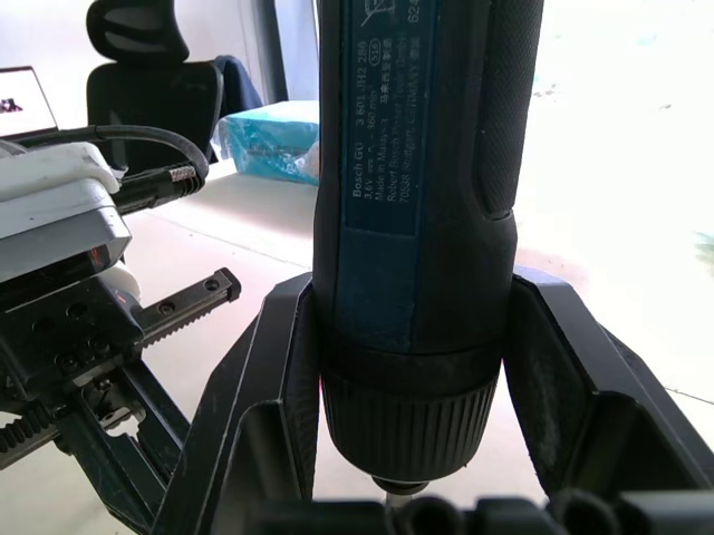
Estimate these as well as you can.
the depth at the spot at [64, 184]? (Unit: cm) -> ~10.8 centimeters
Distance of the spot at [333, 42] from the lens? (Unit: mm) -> ~65 millimeters
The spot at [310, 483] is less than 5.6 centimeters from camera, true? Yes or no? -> No
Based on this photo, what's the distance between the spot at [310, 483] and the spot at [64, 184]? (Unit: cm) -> ~9.4 centimeters
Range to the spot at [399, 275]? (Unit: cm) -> ~7.1 centimeters
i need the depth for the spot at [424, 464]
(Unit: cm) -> ~8.6 centimeters
